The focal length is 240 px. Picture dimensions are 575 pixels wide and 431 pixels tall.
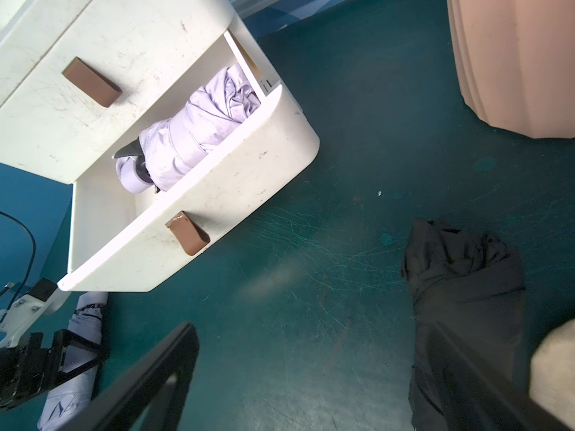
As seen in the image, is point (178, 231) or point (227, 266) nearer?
point (178, 231)

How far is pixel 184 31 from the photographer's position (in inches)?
8.99

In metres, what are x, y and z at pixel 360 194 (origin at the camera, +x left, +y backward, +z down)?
(-0.086, -0.279, -0.024)

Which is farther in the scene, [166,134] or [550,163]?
[166,134]

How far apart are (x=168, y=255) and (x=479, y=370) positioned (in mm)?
262

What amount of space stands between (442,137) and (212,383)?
14.78 inches

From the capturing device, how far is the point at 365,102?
0.313 metres

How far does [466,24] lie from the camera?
160mm

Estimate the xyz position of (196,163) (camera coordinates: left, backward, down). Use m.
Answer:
(0.096, -0.264, -0.052)

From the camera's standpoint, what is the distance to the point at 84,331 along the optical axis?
0.413 meters

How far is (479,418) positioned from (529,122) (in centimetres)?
21.5

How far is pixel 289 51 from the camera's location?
429 millimetres

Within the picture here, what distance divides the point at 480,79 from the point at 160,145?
0.308m

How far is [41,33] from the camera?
198 mm

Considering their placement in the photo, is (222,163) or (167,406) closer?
(167,406)

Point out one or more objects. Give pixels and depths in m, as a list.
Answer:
- black umbrella [462, 299]: 0.168 m

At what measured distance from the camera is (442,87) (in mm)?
265

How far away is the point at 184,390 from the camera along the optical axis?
0.309ft
